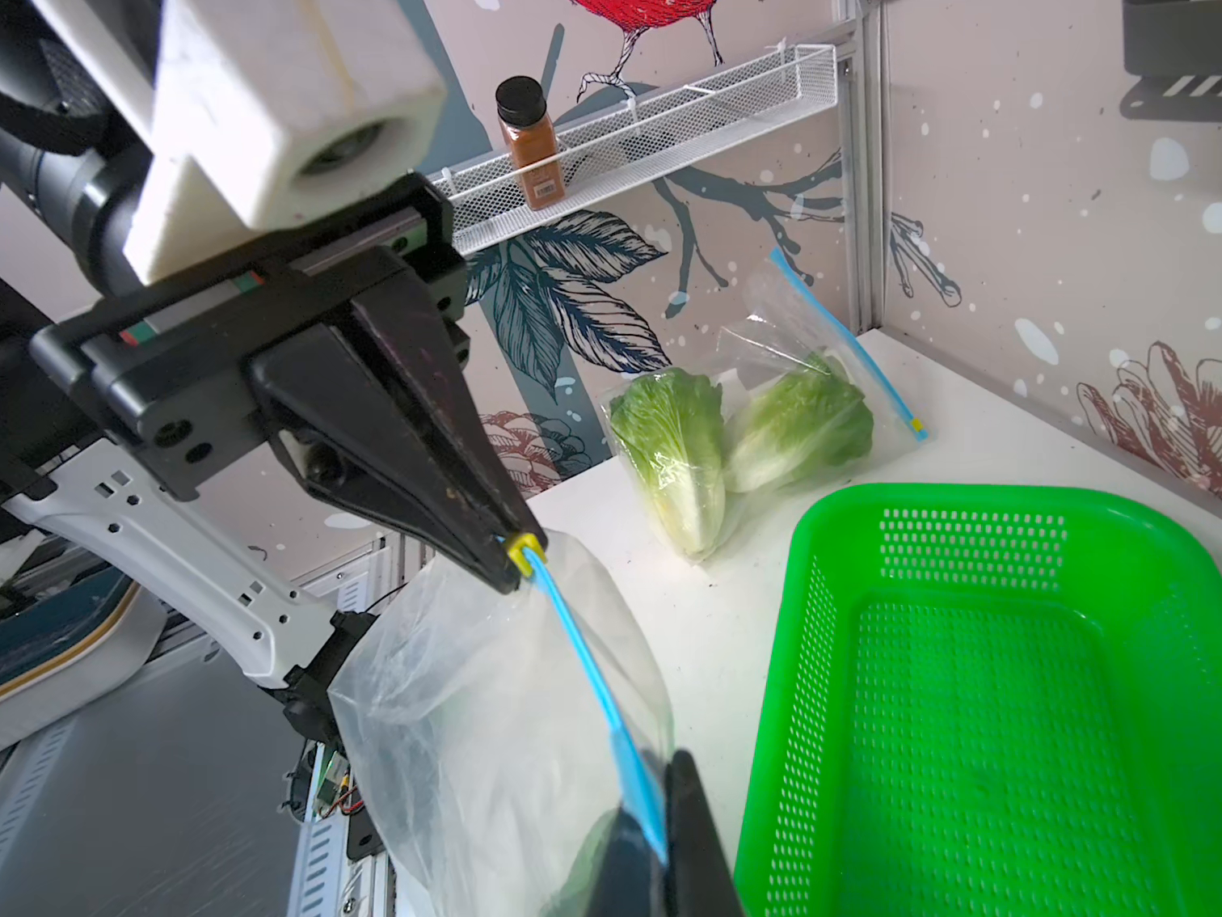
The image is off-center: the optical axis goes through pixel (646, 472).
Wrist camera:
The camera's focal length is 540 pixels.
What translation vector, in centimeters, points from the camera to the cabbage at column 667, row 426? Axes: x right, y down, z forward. (1.1, -3.8, 55.9)
